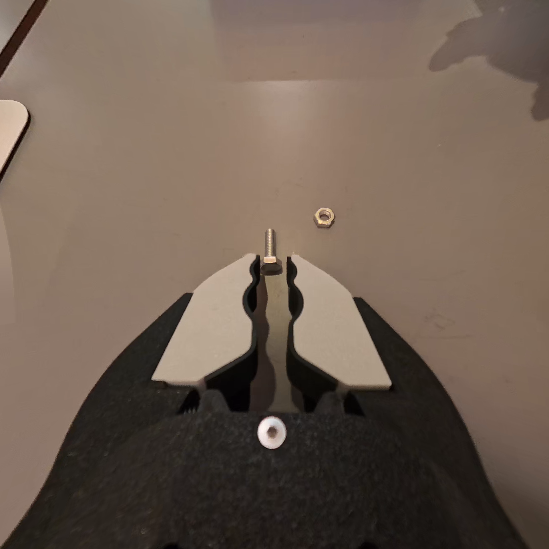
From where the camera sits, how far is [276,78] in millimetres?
219

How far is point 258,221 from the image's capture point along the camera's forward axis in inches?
6.89

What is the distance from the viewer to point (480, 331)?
0.468ft

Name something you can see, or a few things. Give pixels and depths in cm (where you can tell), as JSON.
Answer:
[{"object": "hex nut", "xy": [324, 218], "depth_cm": 17.3}, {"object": "silver hex-head bolt", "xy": [269, 248]}]

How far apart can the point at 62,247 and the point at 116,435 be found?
0.189 m

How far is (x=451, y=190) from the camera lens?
173 millimetres

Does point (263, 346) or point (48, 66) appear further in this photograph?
point (48, 66)

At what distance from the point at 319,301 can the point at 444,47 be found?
295 millimetres

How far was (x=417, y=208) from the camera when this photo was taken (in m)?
0.170

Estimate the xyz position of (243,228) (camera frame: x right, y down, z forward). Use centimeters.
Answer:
(-2.3, -3.5, 17.4)

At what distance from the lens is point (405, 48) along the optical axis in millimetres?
220

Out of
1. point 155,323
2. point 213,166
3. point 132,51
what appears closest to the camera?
point 155,323

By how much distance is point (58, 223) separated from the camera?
185mm

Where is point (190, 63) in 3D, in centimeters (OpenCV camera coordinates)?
(-8.4, -21.2, 23.2)

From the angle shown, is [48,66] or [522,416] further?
[48,66]

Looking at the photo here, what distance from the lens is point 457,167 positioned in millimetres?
178

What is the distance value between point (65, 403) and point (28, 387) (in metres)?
0.029

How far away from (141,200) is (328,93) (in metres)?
0.190
